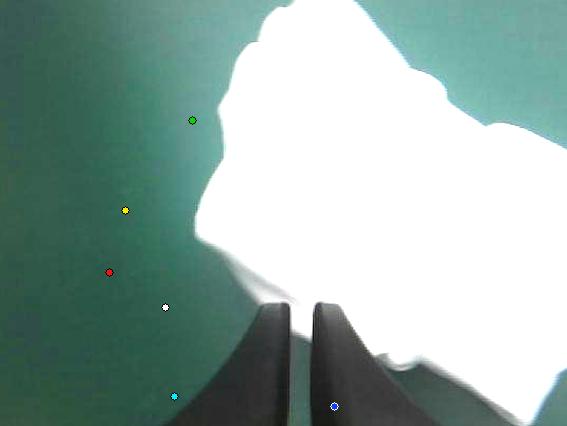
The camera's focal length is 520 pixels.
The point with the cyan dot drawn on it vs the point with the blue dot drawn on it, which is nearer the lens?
point with the blue dot drawn on it

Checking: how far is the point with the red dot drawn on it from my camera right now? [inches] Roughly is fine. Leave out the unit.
13

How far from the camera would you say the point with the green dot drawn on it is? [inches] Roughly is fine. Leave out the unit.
14

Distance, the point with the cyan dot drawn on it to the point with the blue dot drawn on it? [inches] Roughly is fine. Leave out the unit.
10

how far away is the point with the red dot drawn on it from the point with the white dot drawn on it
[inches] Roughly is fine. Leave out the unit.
2

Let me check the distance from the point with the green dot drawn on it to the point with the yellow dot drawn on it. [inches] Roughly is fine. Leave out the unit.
3

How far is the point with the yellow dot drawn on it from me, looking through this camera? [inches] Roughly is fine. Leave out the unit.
14

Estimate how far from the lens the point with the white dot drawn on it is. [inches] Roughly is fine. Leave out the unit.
13

